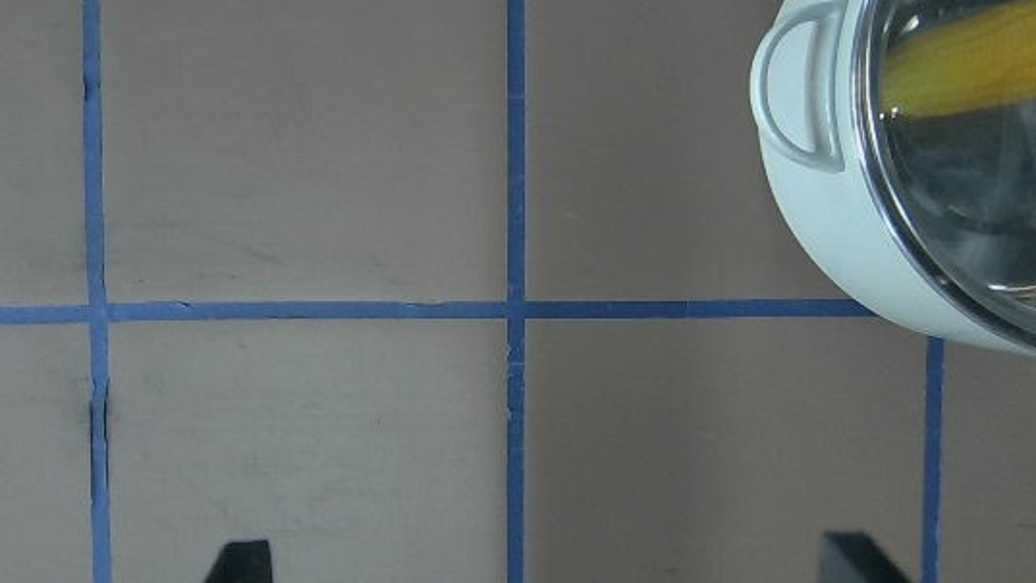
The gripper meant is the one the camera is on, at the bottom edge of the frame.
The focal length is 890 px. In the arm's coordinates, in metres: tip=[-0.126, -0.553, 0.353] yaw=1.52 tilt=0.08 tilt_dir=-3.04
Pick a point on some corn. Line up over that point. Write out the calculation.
Corn: at (1009, 55)
Where the gripper would land: (498, 320)
Gap right in the image: about 0.240 m
Gap up in the image: about 0.133 m
Image right, in the arm's axes = (cos(yaw), sin(yaw)) = (cos(1.52), sin(1.52)) = (0.051, 0.999)
Image up, in the arm's axes = (-sin(yaw), cos(yaw)) = (-0.999, 0.051)
Move = gap right * image right + gap up * image up = 0.240 * (0.051, 0.999) + 0.133 * (-0.999, 0.051) = (-0.121, 0.247) m
Target = tip + move = (-0.126, -0.553) + (-0.121, 0.247) = (-0.247, -0.306) m
Length of the move = sqrt((-0.121)^2 + 0.247^2) = 0.275 m
Lined up to begin with (within 0.02 m)? 0.275 >= 0.02, so no
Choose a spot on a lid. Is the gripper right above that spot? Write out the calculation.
Lid: at (967, 70)
Where the gripper would land: (498, 320)
Gap right in the image: about 0.220 m
Gap up in the image: about 0.126 m
Image right, in the arm's axes = (cos(yaw), sin(yaw)) = (cos(1.52), sin(1.52)) = (0.051, 0.999)
Image up, in the arm's axes = (-sin(yaw), cos(yaw)) = (-0.999, 0.051)
Move = gap right * image right + gap up * image up = 0.220 * (0.051, 0.999) + 0.126 * (-0.999, 0.051) = (-0.115, 0.226) m
Target = tip + move = (-0.126, -0.553) + (-0.115, 0.226) = (-0.241, -0.327) m
Length of the move = sqrt((-0.115)^2 + 0.226^2) = 0.254 m
Lined up (within 0.02 m)? 0.254 >= 0.02, so no
